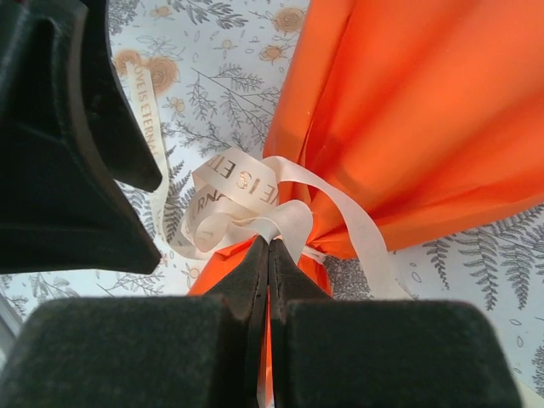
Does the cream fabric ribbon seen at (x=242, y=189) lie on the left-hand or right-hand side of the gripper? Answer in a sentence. Relative to the end effector, the cream fabric ribbon seen at (x=242, y=189) falls on the left.
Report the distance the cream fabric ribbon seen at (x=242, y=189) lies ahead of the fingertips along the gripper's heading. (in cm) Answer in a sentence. Looking down the gripper's axis, the fingertips are behind the cream fabric ribbon seen at (x=242, y=189) by 4 centimetres.
